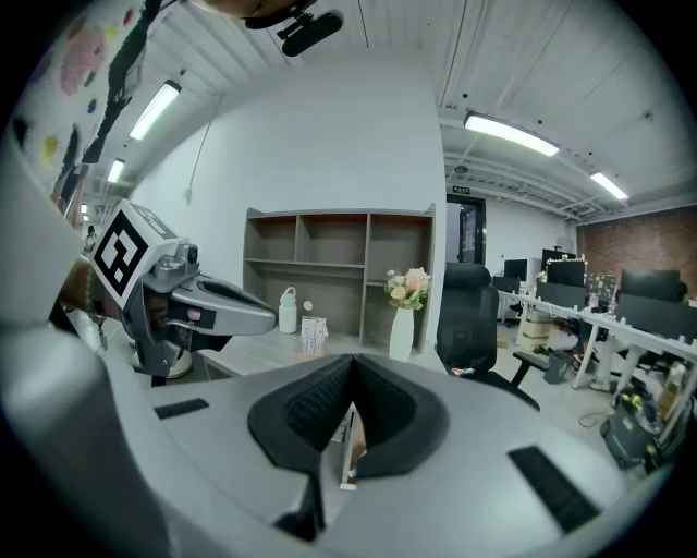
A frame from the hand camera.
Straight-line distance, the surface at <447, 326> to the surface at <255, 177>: 150.8 cm.
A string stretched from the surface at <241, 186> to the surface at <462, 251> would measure 426.8 cm.
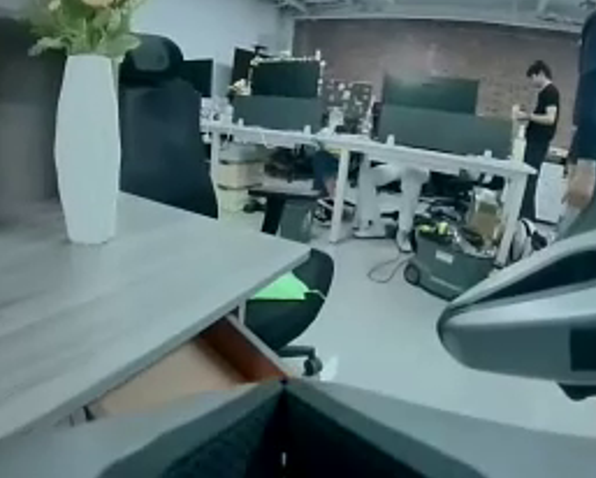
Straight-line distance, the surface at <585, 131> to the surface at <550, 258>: 146.0 cm.
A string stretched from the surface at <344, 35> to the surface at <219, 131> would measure 298.5 cm.
